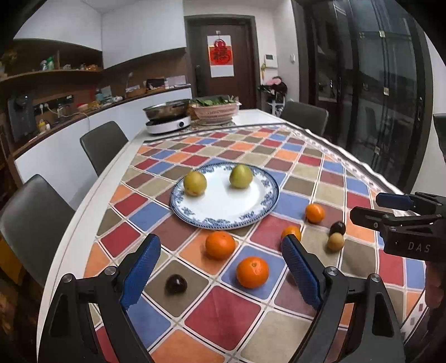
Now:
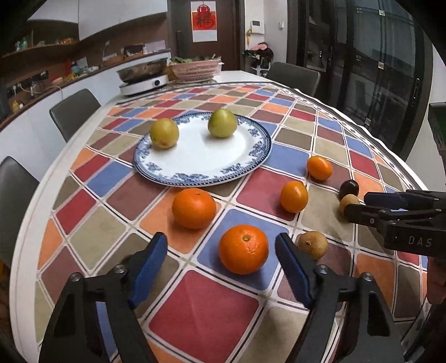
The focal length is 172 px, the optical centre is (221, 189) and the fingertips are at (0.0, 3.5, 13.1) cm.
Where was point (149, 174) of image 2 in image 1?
[185, 217]
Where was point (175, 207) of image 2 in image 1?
[207, 244]
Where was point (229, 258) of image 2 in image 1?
[242, 277]
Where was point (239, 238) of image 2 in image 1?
[249, 265]
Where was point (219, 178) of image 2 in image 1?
[238, 223]
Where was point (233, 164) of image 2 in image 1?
[248, 211]
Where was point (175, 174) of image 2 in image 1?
[205, 219]
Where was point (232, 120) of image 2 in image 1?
[248, 175]
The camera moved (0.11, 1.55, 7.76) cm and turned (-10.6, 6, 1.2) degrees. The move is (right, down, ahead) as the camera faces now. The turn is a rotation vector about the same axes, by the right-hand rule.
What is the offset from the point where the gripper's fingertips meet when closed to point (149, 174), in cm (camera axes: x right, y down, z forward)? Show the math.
Same point in image 1: (185, 217)
Lens distortion: too large to triangulate
Estimated depth ≈ 20.5 cm
Right of the camera ≈ -9.1 cm
Down from the camera ≈ -2.0 cm
From the fingertips = (right, down, depth) - fingertips = (-9.1, -2.0, 20.5) - (0.0, 3.5, 13.1) = (-9.1, -5.5, 7.4) cm
If I closed now, would that point be between the fingertips? no
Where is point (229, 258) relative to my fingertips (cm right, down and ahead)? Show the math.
Same point in image 1: (242, 277)
Lens distortion: too large to triangulate
Estimated depth ≈ 11.6 cm
Right of the camera ≈ 0.6 cm
Down from the camera ≈ 4.9 cm
From the fingertips = (right, down, depth) - fingertips = (0.6, 4.9, 11.6) - (0.0, 3.5, 13.1) = (0.6, 1.4, -1.5) cm
If I closed now, would that point be between the fingertips? maybe
